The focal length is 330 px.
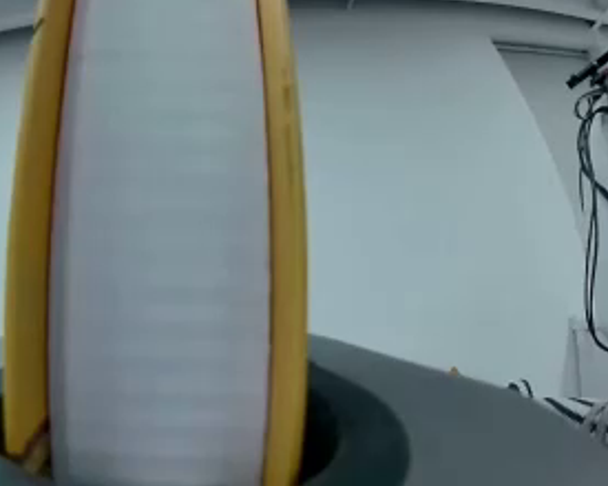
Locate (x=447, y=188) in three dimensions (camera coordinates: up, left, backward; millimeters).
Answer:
(224, -678, -1645)

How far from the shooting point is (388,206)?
1538mm

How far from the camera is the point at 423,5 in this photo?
1.907 m

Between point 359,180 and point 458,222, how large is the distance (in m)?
0.512

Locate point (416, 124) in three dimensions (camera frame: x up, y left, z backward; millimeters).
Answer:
(543, -579, -1669)

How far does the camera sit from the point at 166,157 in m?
0.058

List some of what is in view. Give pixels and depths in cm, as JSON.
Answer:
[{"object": "book", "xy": [160, 135], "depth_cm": 5.8}]

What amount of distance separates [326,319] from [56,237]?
1367 millimetres

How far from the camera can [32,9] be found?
1.039 m

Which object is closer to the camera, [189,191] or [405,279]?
[189,191]

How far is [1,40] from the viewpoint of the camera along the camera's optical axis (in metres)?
1.113

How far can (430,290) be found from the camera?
5.004 ft

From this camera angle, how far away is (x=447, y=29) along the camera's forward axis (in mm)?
1905

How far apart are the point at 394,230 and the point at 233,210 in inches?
59.61

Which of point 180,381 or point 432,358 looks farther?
point 432,358

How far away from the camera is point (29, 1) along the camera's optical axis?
3.458ft

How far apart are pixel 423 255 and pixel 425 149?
498 millimetres

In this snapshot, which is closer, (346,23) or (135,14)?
(135,14)
